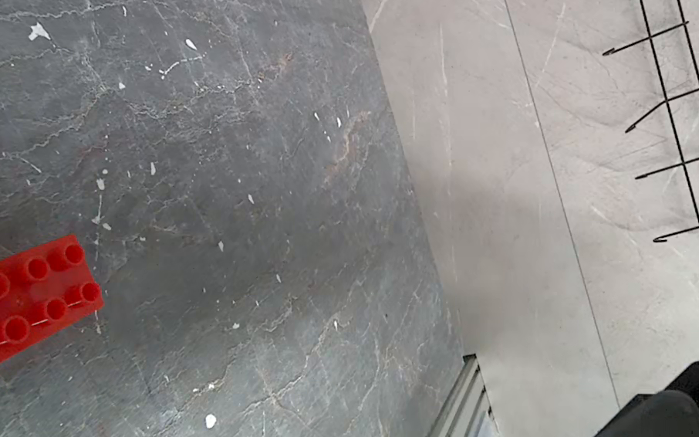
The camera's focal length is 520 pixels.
The picture puts pixel x=413, y=109 at a depth of 74.1 cm.
The picture puts pixel x=230, y=116 at a depth of 37.4 cm.
The picture puts pixel x=540, y=42 at a depth of 67.4 cm.
The picture puts pixel x=438, y=384 at a depth of 59.3 cm.
The picture puts pixel x=194, y=45 at a depth of 36.0 cm.
The picture puts pixel x=568, y=413 at a depth of 69.3 cm.
The estimated depth of pixel x=606, y=370 from the camera is 66.9 cm.
